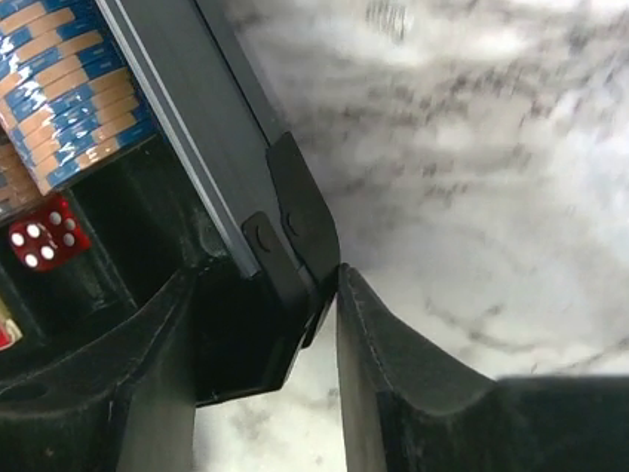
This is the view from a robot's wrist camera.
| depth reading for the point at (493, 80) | 14 centimetres |
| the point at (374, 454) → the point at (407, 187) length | 9 centimetres |
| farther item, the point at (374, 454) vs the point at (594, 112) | the point at (594, 112) |
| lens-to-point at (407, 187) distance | 16 centimetres |
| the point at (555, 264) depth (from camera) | 15 centimetres |
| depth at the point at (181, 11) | 12 centimetres |
